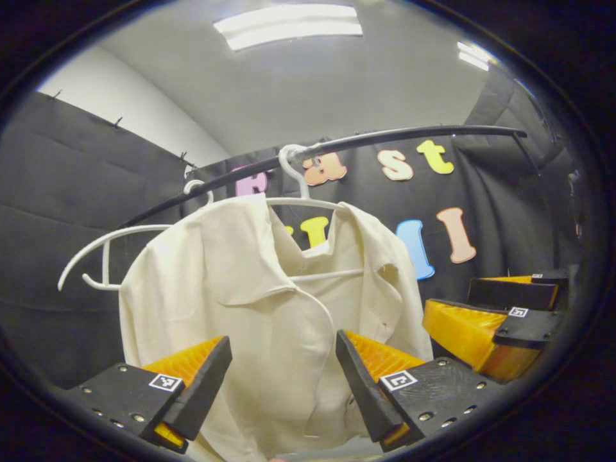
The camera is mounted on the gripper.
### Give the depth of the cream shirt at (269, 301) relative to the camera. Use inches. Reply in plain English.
Along the camera's viewing axis, the cream shirt at (269, 301) is 6.5 in out.

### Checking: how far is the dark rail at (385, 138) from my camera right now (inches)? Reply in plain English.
The distance from the camera to the dark rail at (385, 138) comes out to 9.8 in.

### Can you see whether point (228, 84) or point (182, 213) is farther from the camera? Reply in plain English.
Of point (228, 84) and point (182, 213), the one with the larger depth is point (228, 84).

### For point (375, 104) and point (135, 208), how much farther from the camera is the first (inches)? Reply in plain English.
From the camera, point (375, 104) is more distant than point (135, 208) by 43.3 in.

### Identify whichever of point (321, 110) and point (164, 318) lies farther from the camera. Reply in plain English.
As for point (321, 110) and point (164, 318), the farther away is point (321, 110).

